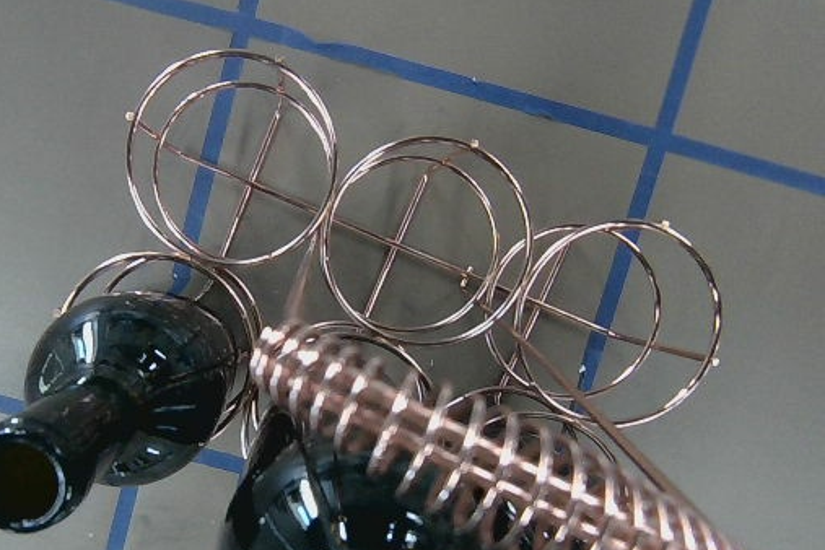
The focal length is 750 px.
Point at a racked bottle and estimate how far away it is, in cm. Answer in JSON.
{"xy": [132, 371], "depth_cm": 24.2}
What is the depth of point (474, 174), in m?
0.41
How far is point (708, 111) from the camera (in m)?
0.41
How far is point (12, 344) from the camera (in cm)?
42.9
